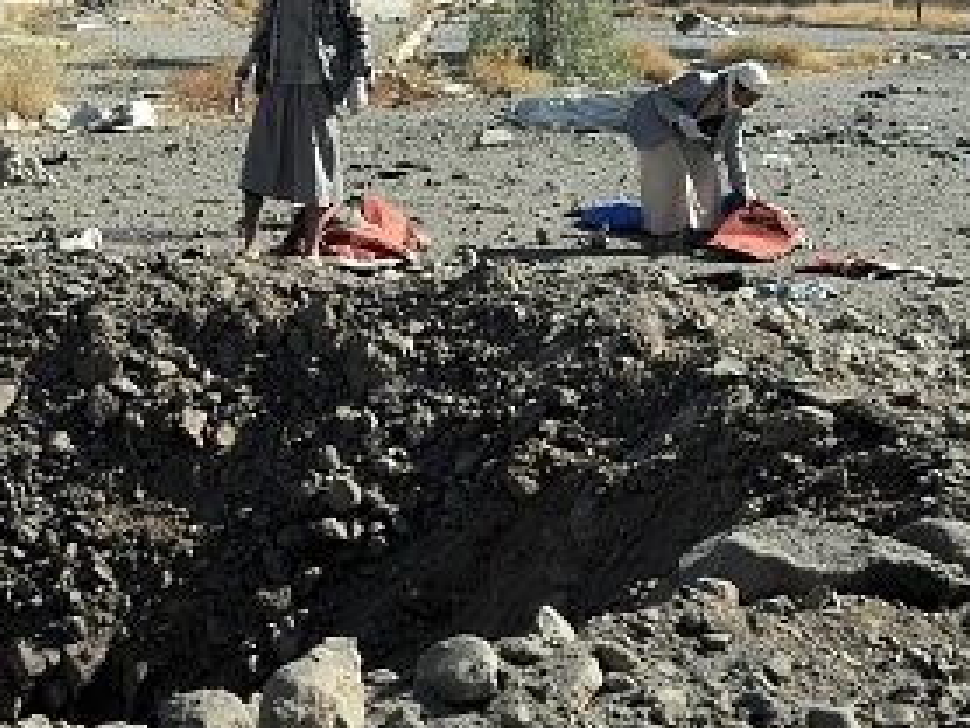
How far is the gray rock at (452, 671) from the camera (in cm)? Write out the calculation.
Edges: (413, 672), (501, 672)
Physical span ≈ 17.4 cm
Apparent span = 501 - 413 = 88 px
Focal length ≈ 2450 px
Depth = focal length * physical span / apparent span = 2450 * 17.4 / 88 = 484.4 cm
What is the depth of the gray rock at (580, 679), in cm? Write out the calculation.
Edges: (577, 646), (577, 712)
Physical span ≈ 13.1 cm
Apparent span = 712 - 646 = 66 px
Depth = focal length * physical span / apparent span = 2450 * 13.1 / 66 = 486.3 cm
